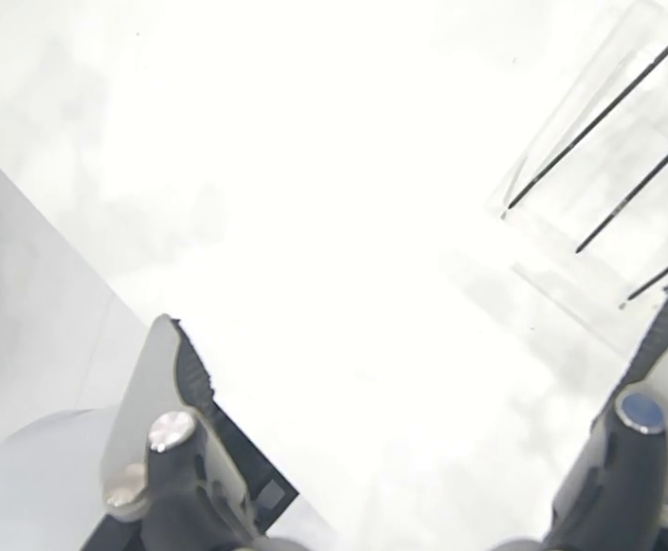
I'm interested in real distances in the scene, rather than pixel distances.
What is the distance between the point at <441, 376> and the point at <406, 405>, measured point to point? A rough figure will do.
Estimated: 3 cm.

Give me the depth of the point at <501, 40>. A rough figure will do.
I'd estimate 19 cm.

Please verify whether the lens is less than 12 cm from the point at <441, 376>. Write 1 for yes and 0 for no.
0

